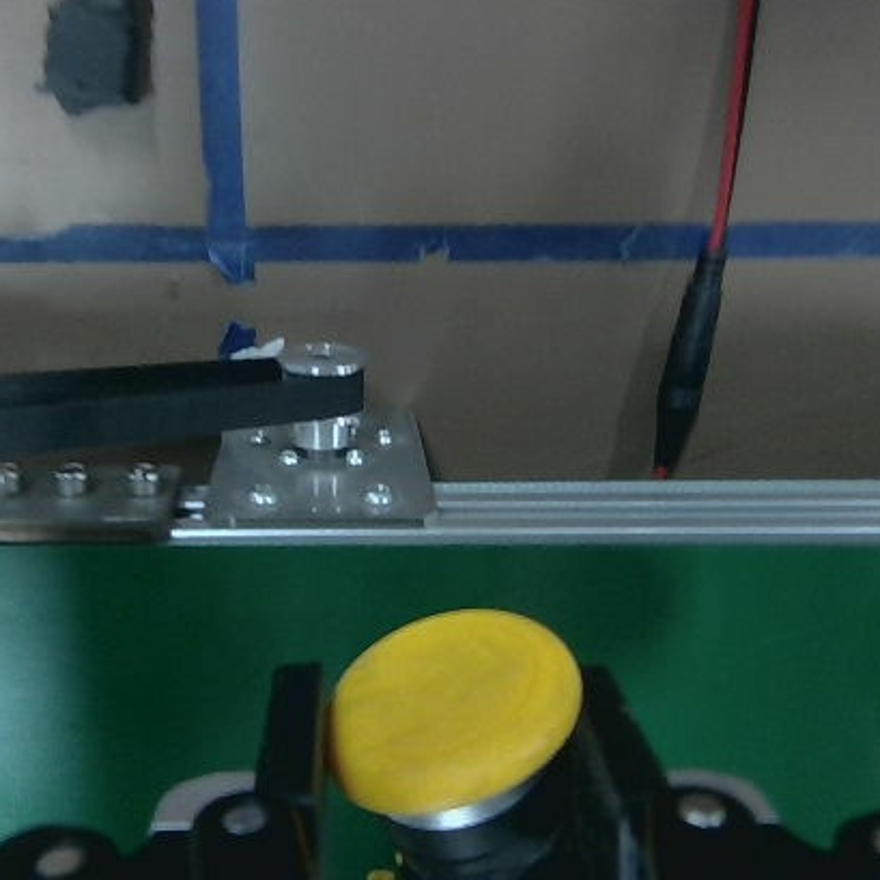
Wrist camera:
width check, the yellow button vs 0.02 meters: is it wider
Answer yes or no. yes
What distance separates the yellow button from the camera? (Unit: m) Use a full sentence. Relative to the camera, the yellow button sits at a depth of 0.14 meters.
